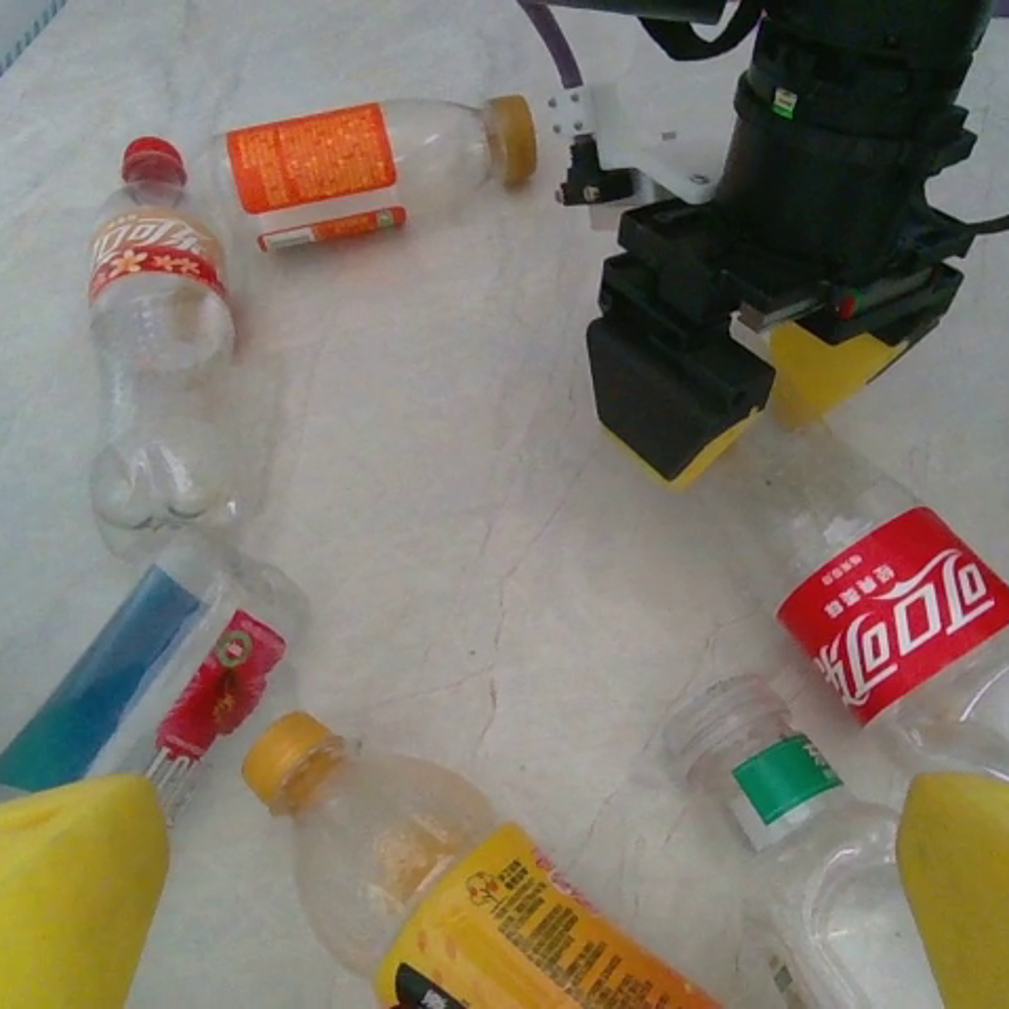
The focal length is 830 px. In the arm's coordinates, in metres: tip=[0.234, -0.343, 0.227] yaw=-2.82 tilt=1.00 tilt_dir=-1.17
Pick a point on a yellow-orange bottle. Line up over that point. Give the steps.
Yellow-orange bottle: at (476, 894)
Spot straight below the gripper: (602, 925)
Gap right in the picture ≈ -0.034 m
Gap up in the picture ≈ 0.007 m
Picture right, in the arm's axes = (cos(yaw), sin(yaw)) = (cos(-2.82), sin(-2.82)) = (-0.949, -0.316)
Picture up, in the arm's axes = (-sin(yaw), cos(yaw)) = (0.316, -0.949)
Move = gap right * picture right + gap up * picture up = -0.034 * (-0.949, -0.316) + 0.007 * (0.316, -0.949) = (0.034, 0.004) m
Target = tip + move = (0.234, -0.343) + (0.034, 0.004) = (0.268, -0.339) m
Distance to move = sqrt(0.034^2 + 0.004^2) = 0.034 m
Already lined up (within 0.02 m)? 0.034 >= 0.02, so no
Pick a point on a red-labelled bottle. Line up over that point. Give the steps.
Red-labelled bottle: at (904, 610)
Spot straight below the gripper: (602, 925)
Gap right in the picture ≈ 0.097 m
Gap up in the picture ≈ 0.083 m
Picture right, in the arm's axes = (cos(yaw), sin(yaw)) = (cos(-2.82), sin(-2.82)) = (-0.949, -0.316)
Picture up, in the arm's axes = (-sin(yaw), cos(yaw)) = (0.316, -0.949)
Move = gap right * picture right + gap up * picture up = 0.097 * (-0.949, -0.316) + 0.083 * (0.316, -0.949) = (-0.066, -0.109) m
Target = tip + move = (0.234, -0.343) + (-0.066, -0.109) = (0.168, -0.452) m
Distance to move = sqrt((-0.066)^2 + (-0.109)^2) = 0.127 m
Already lined up (within 0.02 m)? 0.127 >= 0.02, so no
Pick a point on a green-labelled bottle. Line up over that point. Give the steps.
Green-labelled bottle: at (789, 785)
Spot straight below the gripper: (602, 925)
Gap right in the picture ≈ 0.057 m
Gap up in the picture ≈ 0.037 m
Picture right, in the arm's axes = (cos(yaw), sin(yaw)) = (cos(-2.82), sin(-2.82)) = (-0.949, -0.316)
Picture up, in the arm's axes = (-sin(yaw), cos(yaw)) = (0.316, -0.949)
Move = gap right * picture right + gap up * picture up = 0.057 * (-0.949, -0.316) + 0.037 * (0.316, -0.949) = (-0.042, -0.053) m
Target = tip + move = (0.234, -0.343) + (-0.042, -0.053) = (0.192, -0.396) m
Distance to move = sqrt((-0.042)^2 + (-0.053)^2) = 0.068 m
Already lined up (within 0.02 m)? 0.068 >= 0.02, so no
